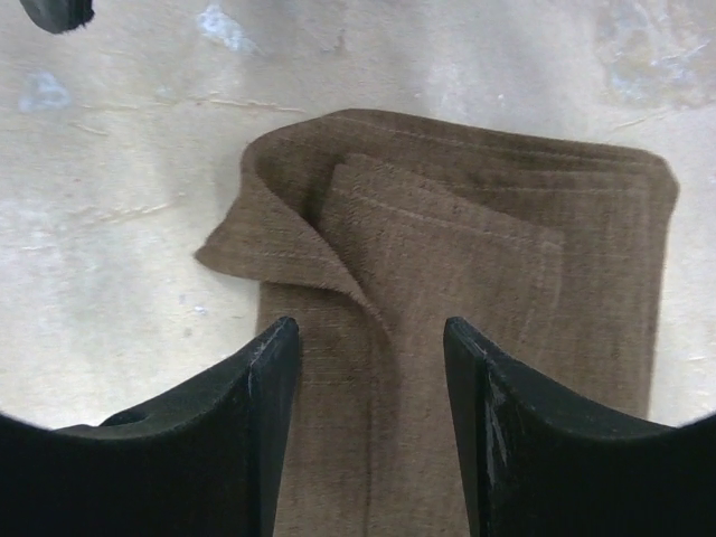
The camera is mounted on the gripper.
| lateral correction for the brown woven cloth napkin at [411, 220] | right |
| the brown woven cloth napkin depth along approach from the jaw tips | 0.04m |
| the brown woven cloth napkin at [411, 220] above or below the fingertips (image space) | above |
